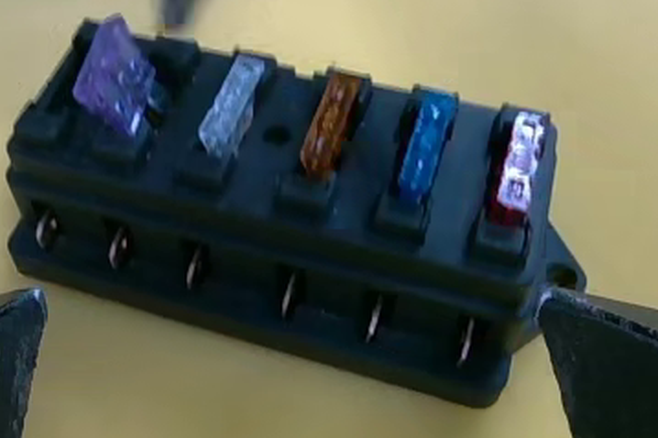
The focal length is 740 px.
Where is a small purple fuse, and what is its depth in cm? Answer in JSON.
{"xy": [116, 85], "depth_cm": 12.8}
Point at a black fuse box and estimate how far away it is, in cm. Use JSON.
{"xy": [339, 275], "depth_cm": 12.2}
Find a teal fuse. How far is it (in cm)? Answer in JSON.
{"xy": [437, 107], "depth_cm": 12.4}
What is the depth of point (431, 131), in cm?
12.1
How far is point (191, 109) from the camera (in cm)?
13.6
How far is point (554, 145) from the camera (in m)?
0.126
